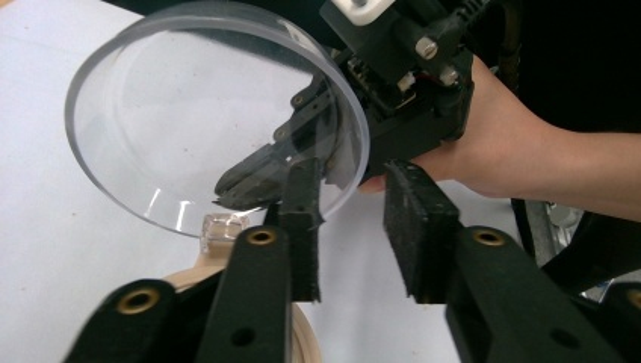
I need the actual distance from the surface at [493, 142] to the surface at [439, 289], not the on-screen one.
approximately 10.9 centimeters
What distance separates the surface at [43, 47] from the camera?
approximately 28.0 centimeters
depth of the surface at [336, 325]
approximately 21.7 centimeters
Distance, the surface at [43, 47] to the surface at [64, 260]?
approximately 20.1 centimeters
how far away is the surface at [493, 142] from the camera in this shot
approximately 16.3 centimeters
Which is the far one, the surface at [123, 159] or the surface at [526, 229]?
the surface at [526, 229]
